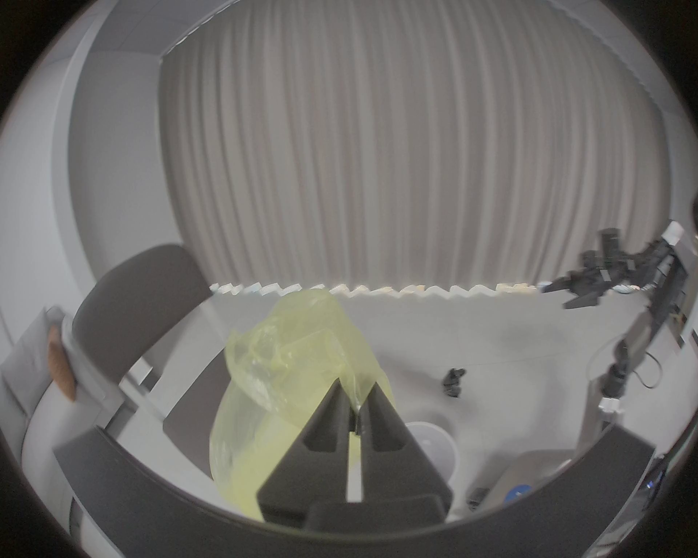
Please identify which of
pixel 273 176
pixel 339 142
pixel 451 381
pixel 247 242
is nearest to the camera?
pixel 451 381

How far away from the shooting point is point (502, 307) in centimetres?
115.3

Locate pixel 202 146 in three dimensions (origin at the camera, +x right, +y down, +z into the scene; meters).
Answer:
(-1.259, -1.129, 1.116)

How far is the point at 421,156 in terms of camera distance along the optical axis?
0.99 metres

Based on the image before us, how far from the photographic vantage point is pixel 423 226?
3.950ft

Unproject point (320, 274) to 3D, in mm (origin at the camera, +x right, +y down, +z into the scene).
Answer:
(-257, -43, 1571)

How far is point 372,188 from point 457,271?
85.8 centimetres

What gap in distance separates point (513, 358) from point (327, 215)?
58.19 inches

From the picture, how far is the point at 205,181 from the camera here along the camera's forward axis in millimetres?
1265

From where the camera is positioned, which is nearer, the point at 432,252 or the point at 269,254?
the point at 432,252

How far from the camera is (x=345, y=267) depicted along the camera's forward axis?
1.47 meters

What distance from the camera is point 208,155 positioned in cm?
114.3

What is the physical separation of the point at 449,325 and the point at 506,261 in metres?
0.69

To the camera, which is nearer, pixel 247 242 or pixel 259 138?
pixel 259 138

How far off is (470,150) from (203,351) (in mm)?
2203

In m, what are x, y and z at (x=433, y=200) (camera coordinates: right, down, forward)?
(0.534, -0.511, 1.102)

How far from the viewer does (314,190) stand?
1209 mm

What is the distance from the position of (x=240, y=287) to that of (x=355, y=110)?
1.80 metres

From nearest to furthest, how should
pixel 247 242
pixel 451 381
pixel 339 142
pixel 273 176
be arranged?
pixel 451 381 → pixel 339 142 → pixel 273 176 → pixel 247 242

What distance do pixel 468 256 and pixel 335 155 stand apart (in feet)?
3.75

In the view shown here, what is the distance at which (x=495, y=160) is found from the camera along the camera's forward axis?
2.834 feet

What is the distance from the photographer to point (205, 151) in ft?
3.72
